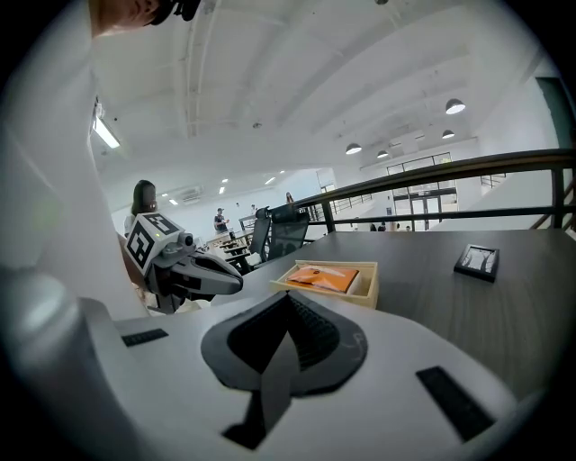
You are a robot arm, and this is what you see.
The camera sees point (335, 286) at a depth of 0.2 m.
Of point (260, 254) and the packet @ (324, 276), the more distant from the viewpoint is point (260, 254).
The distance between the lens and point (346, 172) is 5.1 m.
